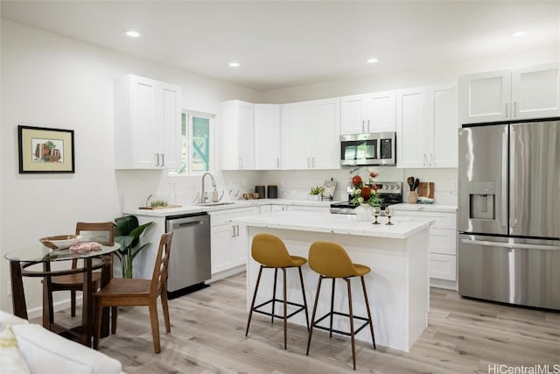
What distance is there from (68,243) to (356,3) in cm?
296

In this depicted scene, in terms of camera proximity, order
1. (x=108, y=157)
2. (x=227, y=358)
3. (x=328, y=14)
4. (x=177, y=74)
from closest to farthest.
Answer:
1. (x=227, y=358)
2. (x=328, y=14)
3. (x=108, y=157)
4. (x=177, y=74)

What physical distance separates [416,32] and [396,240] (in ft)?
7.31

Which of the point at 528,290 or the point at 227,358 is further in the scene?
the point at 528,290

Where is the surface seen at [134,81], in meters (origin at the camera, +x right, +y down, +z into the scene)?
(-1.61, -1.16, 4.29)

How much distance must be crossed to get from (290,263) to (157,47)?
2846mm

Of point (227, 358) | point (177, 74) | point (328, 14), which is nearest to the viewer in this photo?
point (227, 358)

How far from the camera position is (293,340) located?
3184 millimetres

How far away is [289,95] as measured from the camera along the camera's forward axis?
645 cm

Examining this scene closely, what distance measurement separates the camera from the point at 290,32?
385cm

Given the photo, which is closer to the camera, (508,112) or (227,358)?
(227,358)

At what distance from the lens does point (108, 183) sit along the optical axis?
4352mm

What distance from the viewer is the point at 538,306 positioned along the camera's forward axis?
3840mm

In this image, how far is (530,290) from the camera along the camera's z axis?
152 inches

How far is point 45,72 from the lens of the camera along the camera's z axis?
3.79 meters

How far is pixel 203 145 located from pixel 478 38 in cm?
373

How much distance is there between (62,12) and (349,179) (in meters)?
4.07

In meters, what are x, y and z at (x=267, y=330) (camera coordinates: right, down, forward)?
(-0.11, 1.25, 3.38)

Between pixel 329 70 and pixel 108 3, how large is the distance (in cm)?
297

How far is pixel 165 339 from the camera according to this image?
322 centimetres

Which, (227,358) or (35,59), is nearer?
(227,358)

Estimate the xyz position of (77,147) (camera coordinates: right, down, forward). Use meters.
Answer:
(-2.12, -0.41, 4.06)

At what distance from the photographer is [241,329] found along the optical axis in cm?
341
